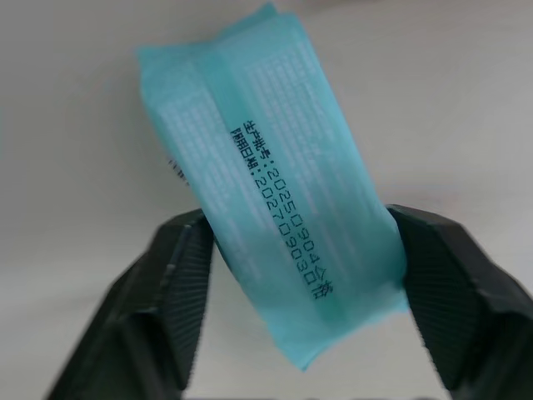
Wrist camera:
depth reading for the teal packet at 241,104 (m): 0.08
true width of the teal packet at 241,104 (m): 0.04
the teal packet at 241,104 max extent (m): 0.08
